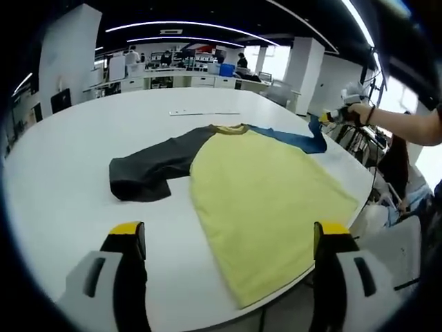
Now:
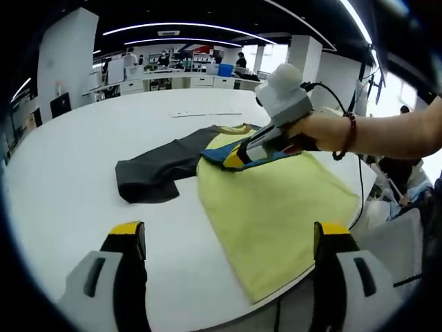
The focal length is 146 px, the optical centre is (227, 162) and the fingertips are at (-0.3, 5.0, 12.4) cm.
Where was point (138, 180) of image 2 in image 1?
[131, 177]
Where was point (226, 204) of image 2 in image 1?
[219, 205]
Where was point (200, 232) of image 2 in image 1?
[190, 233]
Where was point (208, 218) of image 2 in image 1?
[198, 219]
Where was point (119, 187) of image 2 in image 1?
[111, 185]
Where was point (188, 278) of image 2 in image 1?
[177, 279]
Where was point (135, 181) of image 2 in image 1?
[127, 179]
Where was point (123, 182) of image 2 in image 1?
[115, 179]
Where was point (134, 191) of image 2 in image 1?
[126, 189]
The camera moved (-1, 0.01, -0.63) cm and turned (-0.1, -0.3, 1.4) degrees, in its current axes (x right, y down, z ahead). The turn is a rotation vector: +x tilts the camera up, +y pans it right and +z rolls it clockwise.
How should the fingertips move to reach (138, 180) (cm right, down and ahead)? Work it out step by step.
Match in image 1: (131, 177)
Lens distortion: too large to triangulate
Depth by eye: about 21.4 cm
Right of the camera: about -15.0 cm
Down from the camera: about 2.9 cm
Offset = (right, down, depth) - fingertips = (-15.0, 2.9, 21.4) - (-0.3, 5.0, 12.4) = (-14.7, -2.1, 9.0) cm
Between the fingers? no
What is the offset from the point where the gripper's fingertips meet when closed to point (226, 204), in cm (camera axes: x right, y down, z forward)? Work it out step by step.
Match in image 1: (219, 205)
Lens distortion: small
Without the rotation = (219, 205) rotated by (0.1, 0.3, -1.4) degrees = (221, 205)
Disparity in x = 221 - 226 = -5 px, too small to triangulate
Depth by eye: about 23.4 cm
Right of the camera: about -0.2 cm
Down from the camera: about 6.9 cm
Offset = (right, down, depth) - fingertips = (-0.2, 6.9, 23.4) - (-0.3, 5.0, 12.4) = (0.1, 1.9, 11.0) cm
Between the fingers? no
